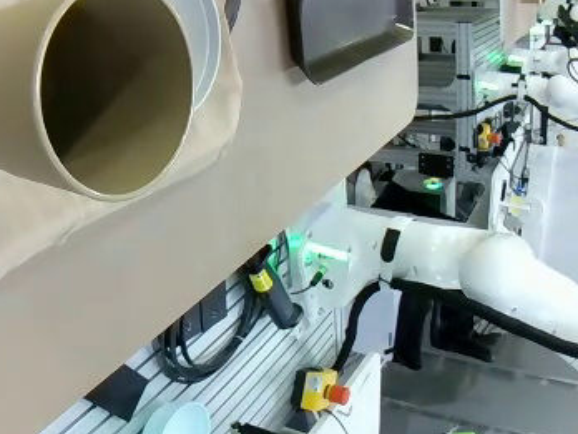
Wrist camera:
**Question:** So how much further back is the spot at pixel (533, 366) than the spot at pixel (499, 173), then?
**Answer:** 1.59 m

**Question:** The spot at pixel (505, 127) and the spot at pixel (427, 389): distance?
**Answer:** 2.15 m

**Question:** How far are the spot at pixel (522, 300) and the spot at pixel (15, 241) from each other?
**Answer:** 0.77 m

